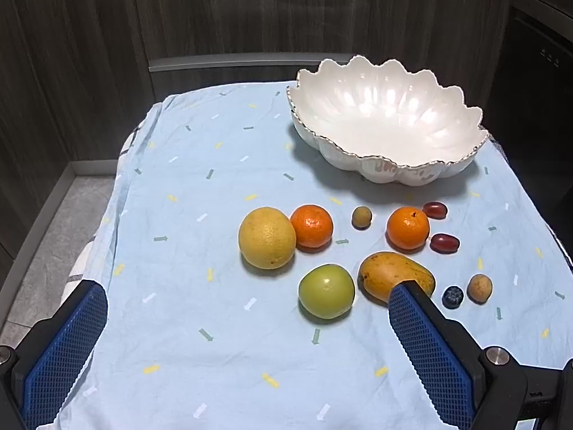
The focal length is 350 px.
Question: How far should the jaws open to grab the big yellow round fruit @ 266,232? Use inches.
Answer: 2.1 inches.

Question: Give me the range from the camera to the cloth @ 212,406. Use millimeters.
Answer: 231 millimeters.

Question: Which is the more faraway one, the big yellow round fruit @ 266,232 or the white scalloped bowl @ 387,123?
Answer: The white scalloped bowl.

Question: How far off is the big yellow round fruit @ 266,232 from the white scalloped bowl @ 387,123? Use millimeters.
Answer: 314 millimeters.

